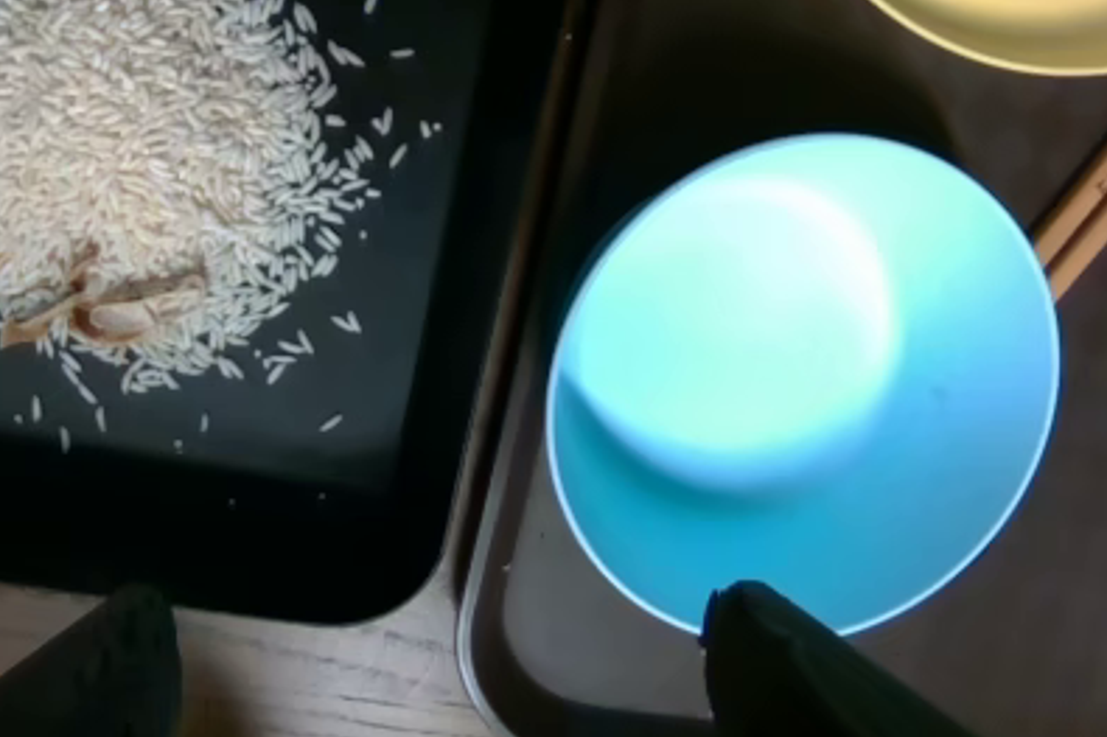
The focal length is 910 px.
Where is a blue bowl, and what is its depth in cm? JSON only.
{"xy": [805, 393], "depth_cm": 25.3}
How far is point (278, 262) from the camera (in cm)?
23.2
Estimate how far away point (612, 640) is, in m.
0.266
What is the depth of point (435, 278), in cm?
23.7
